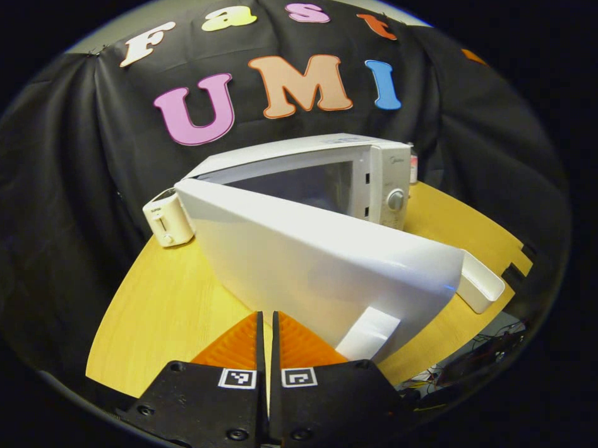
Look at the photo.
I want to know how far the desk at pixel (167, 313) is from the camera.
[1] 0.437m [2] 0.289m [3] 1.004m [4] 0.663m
2
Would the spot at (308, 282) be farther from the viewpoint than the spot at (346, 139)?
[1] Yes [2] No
2
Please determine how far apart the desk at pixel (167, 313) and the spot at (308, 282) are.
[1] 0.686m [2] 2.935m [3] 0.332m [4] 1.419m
3
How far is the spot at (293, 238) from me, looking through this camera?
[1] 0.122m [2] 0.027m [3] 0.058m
1
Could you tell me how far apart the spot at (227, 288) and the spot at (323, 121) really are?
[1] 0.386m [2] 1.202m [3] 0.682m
3
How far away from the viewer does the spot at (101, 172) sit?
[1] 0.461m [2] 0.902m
1
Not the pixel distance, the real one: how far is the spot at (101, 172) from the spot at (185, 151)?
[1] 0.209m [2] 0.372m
2
